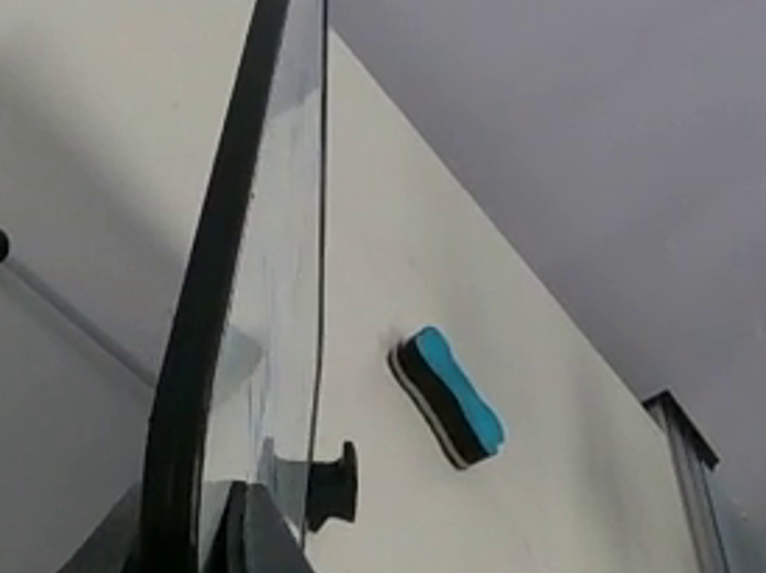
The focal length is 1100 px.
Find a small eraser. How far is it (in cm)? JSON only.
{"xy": [465, 426], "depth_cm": 55.3}
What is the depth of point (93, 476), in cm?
34.6
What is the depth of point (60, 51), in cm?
45.6
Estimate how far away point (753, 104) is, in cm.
80.4
